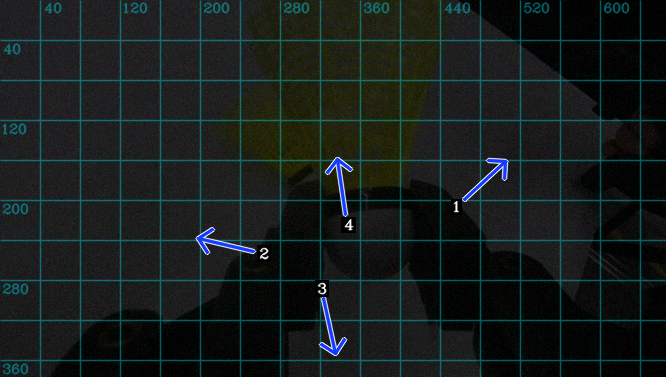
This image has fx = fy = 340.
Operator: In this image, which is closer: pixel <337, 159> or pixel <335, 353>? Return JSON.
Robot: {"result": "pixel <337, 159>"}
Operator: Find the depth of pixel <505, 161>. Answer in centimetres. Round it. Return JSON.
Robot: {"result_cm": 33}
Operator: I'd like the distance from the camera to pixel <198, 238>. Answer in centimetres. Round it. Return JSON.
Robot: {"result_cm": 21}
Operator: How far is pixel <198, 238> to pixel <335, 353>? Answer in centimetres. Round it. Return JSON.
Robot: {"result_cm": 11}
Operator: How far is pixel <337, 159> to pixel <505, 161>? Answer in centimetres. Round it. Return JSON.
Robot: {"result_cm": 30}
